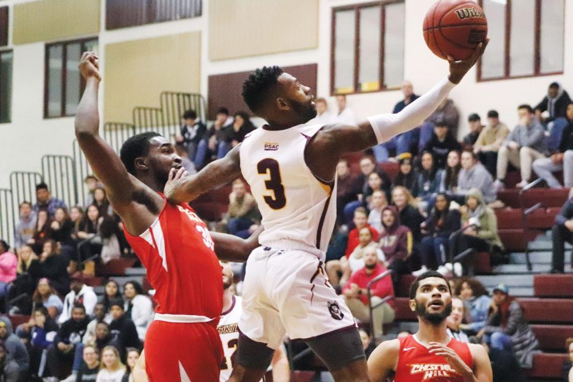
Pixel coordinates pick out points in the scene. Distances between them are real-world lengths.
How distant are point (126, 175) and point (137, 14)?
16.6 meters

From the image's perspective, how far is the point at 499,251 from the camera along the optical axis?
520 inches

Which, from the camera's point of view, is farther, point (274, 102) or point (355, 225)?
point (355, 225)

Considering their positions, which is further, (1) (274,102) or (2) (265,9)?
(2) (265,9)

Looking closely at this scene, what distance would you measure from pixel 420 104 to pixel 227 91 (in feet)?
48.8

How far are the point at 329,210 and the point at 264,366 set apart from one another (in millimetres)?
870

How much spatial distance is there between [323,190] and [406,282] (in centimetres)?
804

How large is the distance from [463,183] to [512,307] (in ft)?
9.53

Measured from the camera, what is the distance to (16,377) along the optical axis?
14695mm

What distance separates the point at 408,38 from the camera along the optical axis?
671 inches

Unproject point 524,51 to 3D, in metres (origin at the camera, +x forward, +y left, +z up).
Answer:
(15.84, -3.69, 2.17)

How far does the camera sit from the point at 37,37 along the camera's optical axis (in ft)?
74.6

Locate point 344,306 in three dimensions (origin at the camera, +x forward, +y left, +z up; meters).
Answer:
(5.09, -0.29, -0.58)

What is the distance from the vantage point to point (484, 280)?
12844 mm

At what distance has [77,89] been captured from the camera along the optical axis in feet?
72.4

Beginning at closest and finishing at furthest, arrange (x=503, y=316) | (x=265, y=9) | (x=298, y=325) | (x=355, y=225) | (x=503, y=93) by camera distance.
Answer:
(x=298, y=325) < (x=503, y=316) < (x=355, y=225) < (x=503, y=93) < (x=265, y=9)

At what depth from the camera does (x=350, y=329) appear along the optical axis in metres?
5.00

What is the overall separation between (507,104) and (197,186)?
1137 centimetres

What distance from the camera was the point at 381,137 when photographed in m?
4.86

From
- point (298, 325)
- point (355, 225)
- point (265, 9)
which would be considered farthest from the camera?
point (265, 9)

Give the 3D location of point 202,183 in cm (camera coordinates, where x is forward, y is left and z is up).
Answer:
(522, 43, 4)

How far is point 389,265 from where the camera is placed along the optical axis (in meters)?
12.8

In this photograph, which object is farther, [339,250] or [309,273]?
[339,250]
